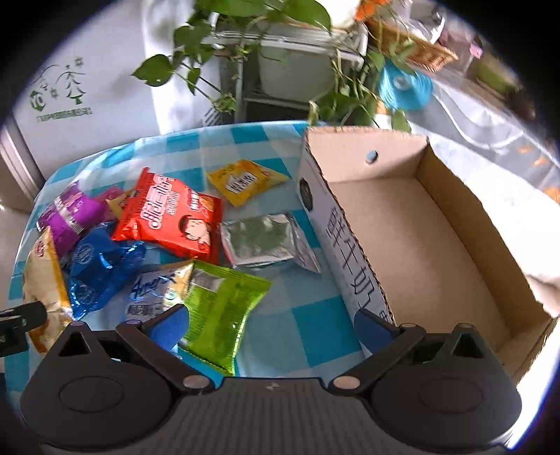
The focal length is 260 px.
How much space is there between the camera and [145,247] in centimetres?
21.0

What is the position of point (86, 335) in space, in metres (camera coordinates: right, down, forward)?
(-0.060, 0.031, 0.065)

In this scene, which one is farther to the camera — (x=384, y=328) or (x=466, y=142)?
(x=466, y=142)

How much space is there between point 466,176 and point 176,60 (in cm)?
61.3

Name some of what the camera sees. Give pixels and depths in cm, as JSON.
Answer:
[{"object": "green pack", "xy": [221, 305], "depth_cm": 19.6}, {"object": "empty cardboard box", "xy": [420, 245], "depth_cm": 26.7}]

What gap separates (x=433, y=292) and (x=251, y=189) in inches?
9.22

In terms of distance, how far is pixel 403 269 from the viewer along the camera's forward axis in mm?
248

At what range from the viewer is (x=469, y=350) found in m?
0.062

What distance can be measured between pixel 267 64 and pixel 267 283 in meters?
0.562

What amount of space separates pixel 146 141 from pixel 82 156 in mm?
229

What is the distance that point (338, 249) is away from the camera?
0.222 m

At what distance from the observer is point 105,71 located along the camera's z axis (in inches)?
11.47

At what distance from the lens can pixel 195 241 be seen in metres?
0.231

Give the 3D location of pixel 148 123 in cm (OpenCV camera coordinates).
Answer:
(-20.9, -19.5, 37.5)

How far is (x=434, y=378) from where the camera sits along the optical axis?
0.049 m

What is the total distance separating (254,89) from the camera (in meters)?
0.602

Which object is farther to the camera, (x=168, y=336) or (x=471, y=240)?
(x=471, y=240)

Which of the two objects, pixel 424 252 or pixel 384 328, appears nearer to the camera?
pixel 384 328
